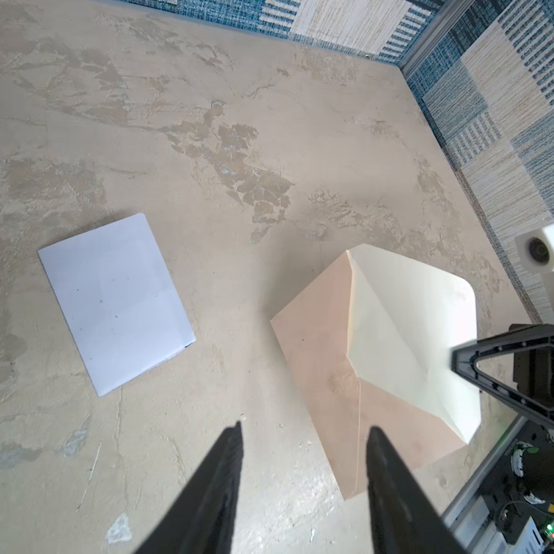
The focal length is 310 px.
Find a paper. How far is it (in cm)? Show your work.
Location: (106, 270)
Endpoints: (90, 230), (147, 369)
Size in pixels = sqrt((147 - 90)^2 + (369 - 230)^2) = 150 px
True size: about 12.8 cm
Depth = focal length * true size / size in pixels = 310 * 12.8 / 150 = 26.5 cm
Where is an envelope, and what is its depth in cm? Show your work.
Location: (368, 331)
Endpoints: (301, 394), (475, 320)
Size in pixels = sqrt((475 - 301)^2 + (394 - 320)^2) = 189 px
True size: about 15.4 cm
Depth = focal length * true size / size in pixels = 310 * 15.4 / 189 = 25.3 cm
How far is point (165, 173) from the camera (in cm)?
35.4
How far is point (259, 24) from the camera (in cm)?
55.2
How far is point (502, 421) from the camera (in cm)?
48.2
